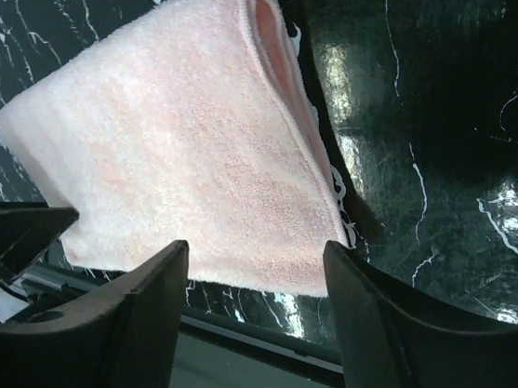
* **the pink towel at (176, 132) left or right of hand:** left
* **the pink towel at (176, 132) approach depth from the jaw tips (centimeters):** 9.5
